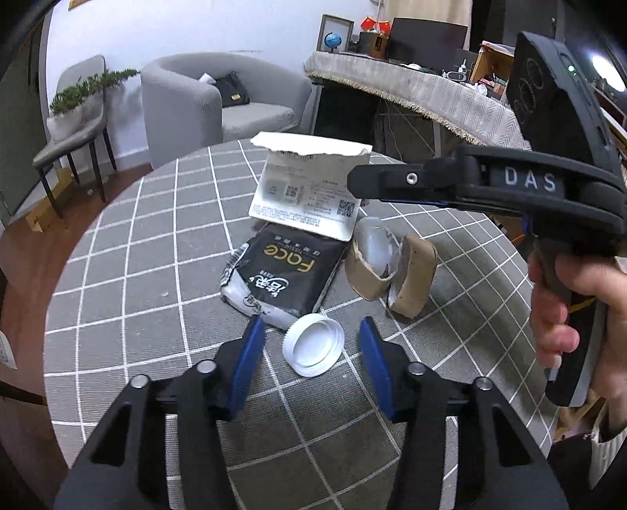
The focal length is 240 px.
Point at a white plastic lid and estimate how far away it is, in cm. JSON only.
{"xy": [314, 340], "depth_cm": 11.1}
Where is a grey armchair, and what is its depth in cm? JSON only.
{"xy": [186, 117], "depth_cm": 60.7}
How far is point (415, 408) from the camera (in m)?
0.06
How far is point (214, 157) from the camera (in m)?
0.25
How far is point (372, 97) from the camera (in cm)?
131.2
